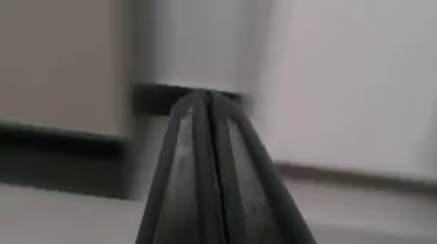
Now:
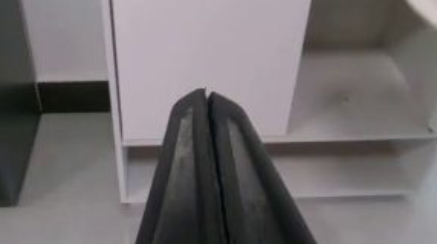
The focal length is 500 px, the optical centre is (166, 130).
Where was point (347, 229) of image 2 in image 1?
out of view
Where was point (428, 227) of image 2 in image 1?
out of view
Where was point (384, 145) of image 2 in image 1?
out of view
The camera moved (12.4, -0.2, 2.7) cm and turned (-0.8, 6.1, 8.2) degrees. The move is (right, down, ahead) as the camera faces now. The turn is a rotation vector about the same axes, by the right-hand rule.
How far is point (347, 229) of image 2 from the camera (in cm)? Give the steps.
Same point in image 1: out of view, so can't triangulate
Depth by eye ≈ 77.6 cm
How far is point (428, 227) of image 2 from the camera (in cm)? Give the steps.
Same point in image 1: out of view, so can't triangulate
Depth by eye ≈ 77.9 cm
